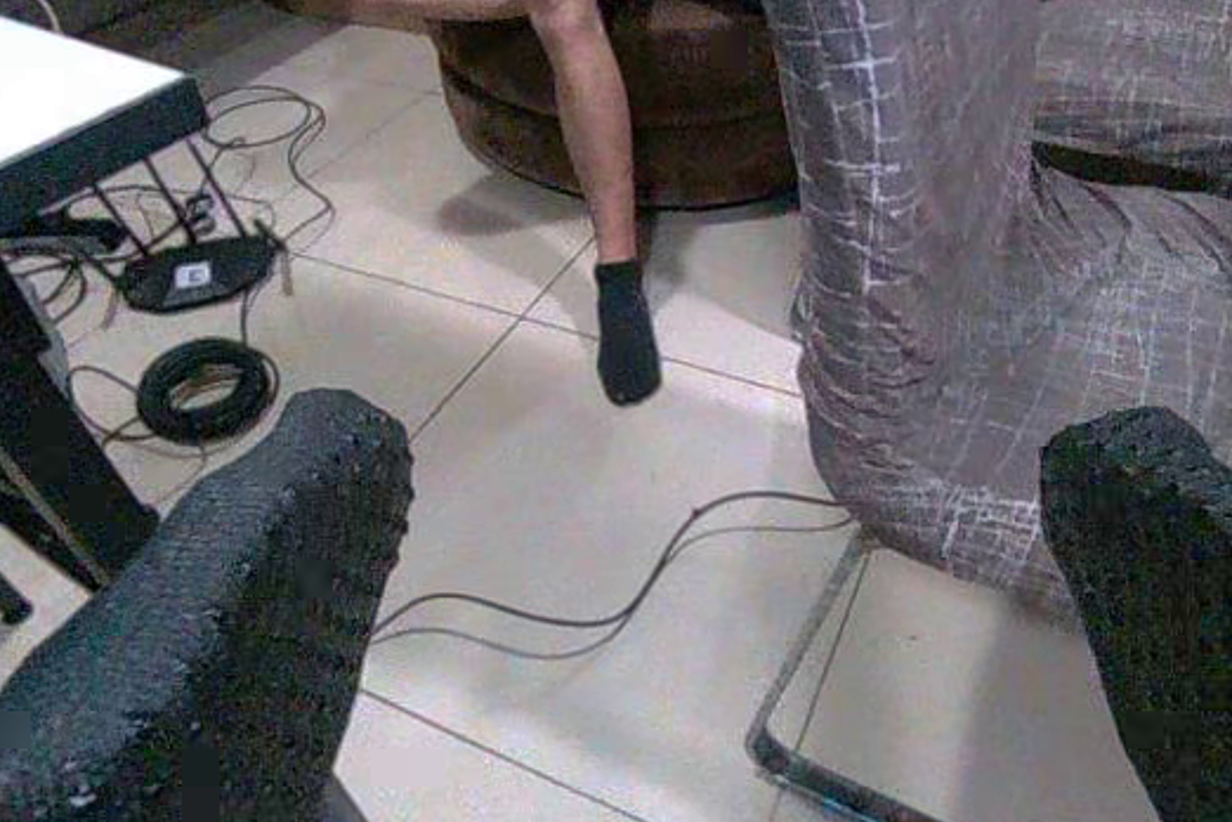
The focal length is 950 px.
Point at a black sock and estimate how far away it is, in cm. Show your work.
Position in the image: (621, 327)
Edges: (627, 260), (631, 405)
Size in pixels = sqrt((631 - 627)^2 + (405 - 260)^2) = 145 px
Actual size ≈ 19.9 cm
Depth = focal length * actual size / size in pixels = 950 * 19.9 / 145 = 130.4 cm
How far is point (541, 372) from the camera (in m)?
1.266
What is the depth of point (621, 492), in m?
1.106
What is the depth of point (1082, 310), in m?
0.668
